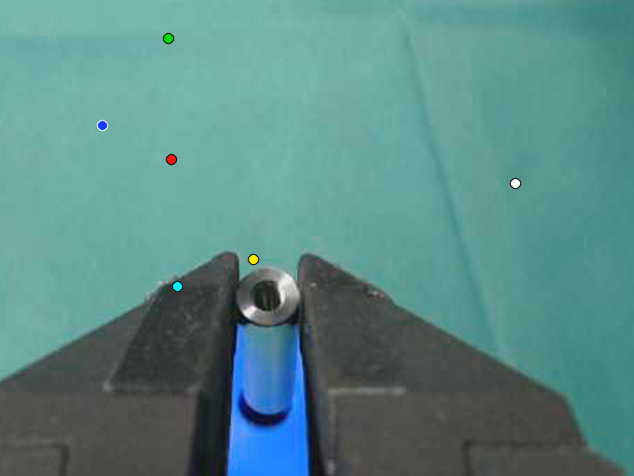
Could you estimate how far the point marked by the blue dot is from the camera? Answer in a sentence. In camera coordinates, the point marked by the blue dot has a depth of 32.1 cm.
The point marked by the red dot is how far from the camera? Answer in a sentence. The image puts the point marked by the red dot at a depth of 31.6 cm.
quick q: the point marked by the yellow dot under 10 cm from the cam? no
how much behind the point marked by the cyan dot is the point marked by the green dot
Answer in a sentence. The range offset of the point marked by the green dot beyond the point marked by the cyan dot is 21.8 cm.
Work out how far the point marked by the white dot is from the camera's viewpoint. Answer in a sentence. Looking through the camera, the point marked by the white dot is about 32.5 cm away.
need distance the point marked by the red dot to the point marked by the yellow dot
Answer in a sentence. The real-world distance between the point marked by the red dot and the point marked by the yellow dot is approximately 5.0 cm.
